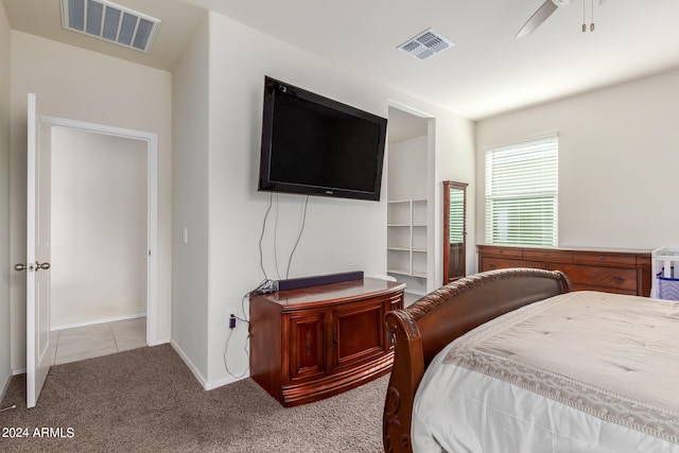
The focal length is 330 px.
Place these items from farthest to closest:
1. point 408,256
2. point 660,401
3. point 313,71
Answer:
point 408,256
point 313,71
point 660,401

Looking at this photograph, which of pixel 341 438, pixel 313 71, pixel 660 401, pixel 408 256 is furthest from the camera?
pixel 408 256

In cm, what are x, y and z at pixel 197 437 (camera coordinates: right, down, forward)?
(-78, 116, 183)

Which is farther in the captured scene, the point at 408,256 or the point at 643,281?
the point at 408,256

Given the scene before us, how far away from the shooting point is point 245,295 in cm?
258

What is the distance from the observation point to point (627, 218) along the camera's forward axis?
12.1ft

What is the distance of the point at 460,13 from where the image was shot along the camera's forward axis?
2.45m

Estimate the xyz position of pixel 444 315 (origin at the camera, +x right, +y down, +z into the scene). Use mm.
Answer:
(451, 385, 1437)

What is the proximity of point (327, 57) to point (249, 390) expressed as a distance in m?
2.90

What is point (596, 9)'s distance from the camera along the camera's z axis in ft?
7.86

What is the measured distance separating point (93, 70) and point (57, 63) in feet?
0.79

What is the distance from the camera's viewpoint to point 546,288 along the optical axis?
220 cm

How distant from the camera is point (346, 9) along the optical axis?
7.94 feet

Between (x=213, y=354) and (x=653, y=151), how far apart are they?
4.73 m

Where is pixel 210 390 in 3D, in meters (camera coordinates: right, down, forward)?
(-0.92, 1.17, 2.36)

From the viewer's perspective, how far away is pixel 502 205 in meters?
4.77

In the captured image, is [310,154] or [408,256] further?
[408,256]

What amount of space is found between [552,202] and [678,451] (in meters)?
4.12

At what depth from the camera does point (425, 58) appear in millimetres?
3152

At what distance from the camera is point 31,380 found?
6.84ft

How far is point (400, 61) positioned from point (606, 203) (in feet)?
9.52

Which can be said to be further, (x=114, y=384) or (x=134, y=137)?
(x=134, y=137)

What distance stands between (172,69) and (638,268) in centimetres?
496
